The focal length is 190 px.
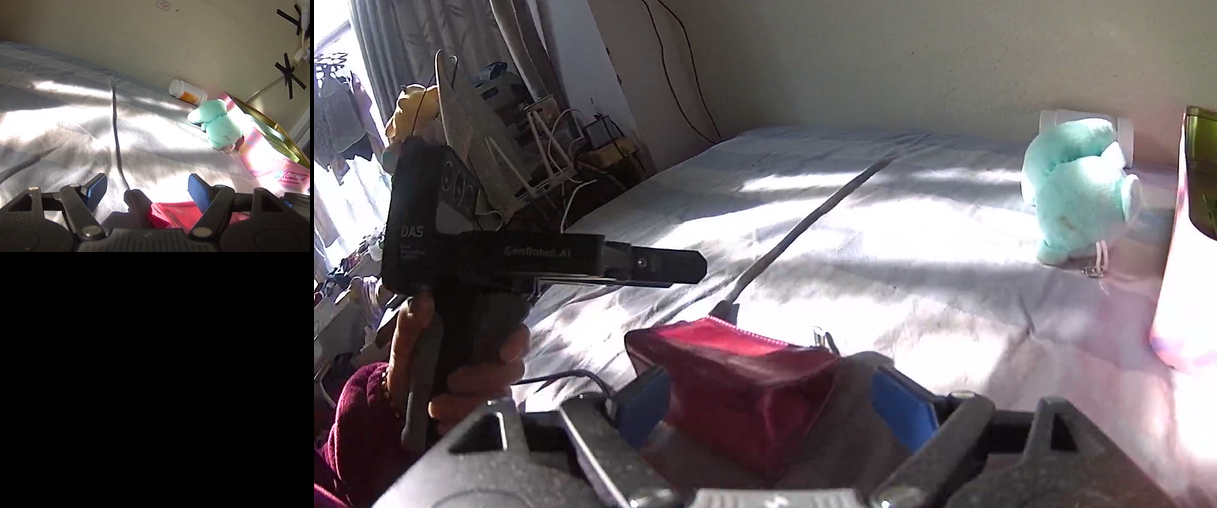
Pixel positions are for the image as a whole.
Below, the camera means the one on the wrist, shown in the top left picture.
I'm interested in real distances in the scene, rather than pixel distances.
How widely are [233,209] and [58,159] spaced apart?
17.4cm

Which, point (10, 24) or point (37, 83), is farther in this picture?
point (10, 24)

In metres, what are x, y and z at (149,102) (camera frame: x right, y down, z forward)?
(-0.012, -0.049, 0.395)

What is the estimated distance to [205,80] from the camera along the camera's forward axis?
1.750ft

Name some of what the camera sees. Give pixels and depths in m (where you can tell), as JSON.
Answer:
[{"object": "pink tin box", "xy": [274, 158], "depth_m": 0.312}, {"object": "white pill bottle", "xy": [188, 92], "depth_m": 0.493}, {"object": "blanket", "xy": [39, 122], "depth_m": 0.206}, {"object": "pouch", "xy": [172, 213]}, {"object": "teal plush toy", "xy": [219, 125], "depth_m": 0.350}, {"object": "wall", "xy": [101, 23], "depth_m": 0.405}]

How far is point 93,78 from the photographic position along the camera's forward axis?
381 mm

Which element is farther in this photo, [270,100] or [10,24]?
[270,100]

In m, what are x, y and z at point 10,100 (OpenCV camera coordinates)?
(-0.208, -0.039, 0.208)

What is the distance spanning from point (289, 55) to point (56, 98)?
2.304 feet

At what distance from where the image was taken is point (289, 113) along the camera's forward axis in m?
0.650

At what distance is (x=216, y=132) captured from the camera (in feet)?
1.142

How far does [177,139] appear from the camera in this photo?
321 mm

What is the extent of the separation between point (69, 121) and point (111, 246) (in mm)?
219

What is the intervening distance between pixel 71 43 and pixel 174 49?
275 mm

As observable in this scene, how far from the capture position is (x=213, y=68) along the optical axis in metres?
0.515

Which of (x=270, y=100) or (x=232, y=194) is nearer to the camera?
(x=232, y=194)

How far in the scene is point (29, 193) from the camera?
77 millimetres

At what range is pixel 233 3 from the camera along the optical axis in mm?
398
